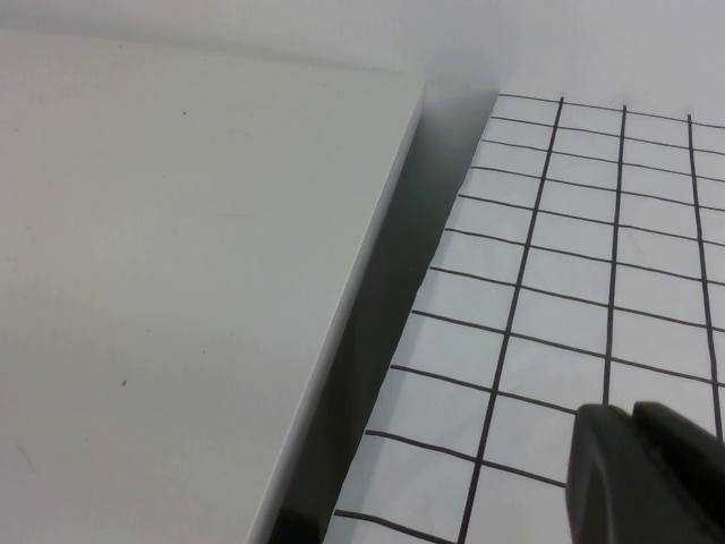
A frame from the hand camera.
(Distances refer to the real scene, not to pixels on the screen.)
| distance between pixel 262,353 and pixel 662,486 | 26 cm |
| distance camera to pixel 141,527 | 26 cm |
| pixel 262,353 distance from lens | 33 cm |
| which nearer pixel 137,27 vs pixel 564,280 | pixel 564,280 |
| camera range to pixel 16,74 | 59 cm |
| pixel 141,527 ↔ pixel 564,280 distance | 25 cm |
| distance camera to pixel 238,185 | 46 cm |
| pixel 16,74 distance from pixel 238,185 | 28 cm |
